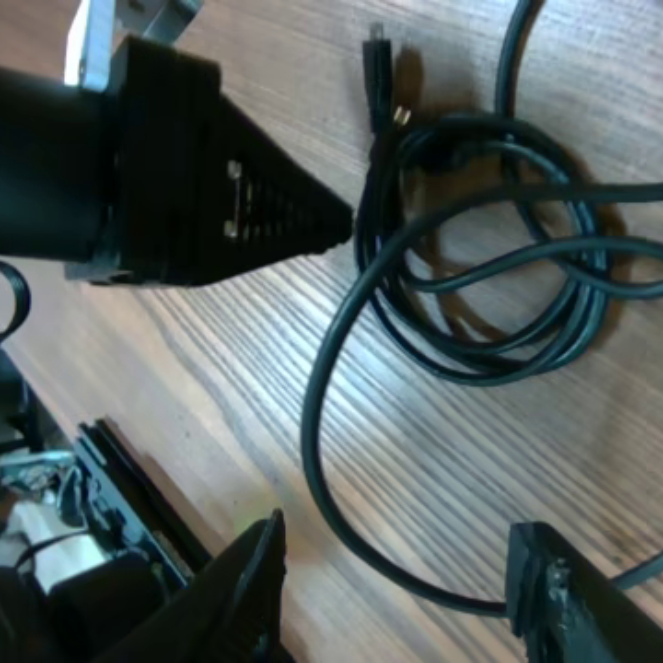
Is the small plug @ x=376, y=48 still farther away than 10 centimeters along the line the tool tip is pointing? Answer yes or no. Answer: Yes
lateral delta fingertips to the small plug @ x=376, y=48 Answer: 1.3 centimeters left
Compute the up-down displacement of the small plug @ x=376, y=48 from the gripper's pointing axis in the gripper frame. Answer: 7.5 centimeters up
